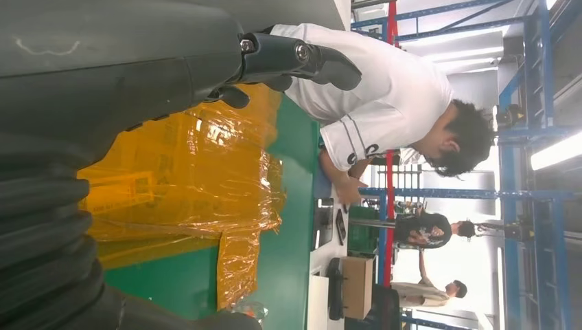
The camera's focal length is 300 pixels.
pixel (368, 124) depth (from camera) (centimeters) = 80.8
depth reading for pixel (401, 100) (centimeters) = 82.1
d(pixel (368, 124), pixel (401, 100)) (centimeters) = 11.9
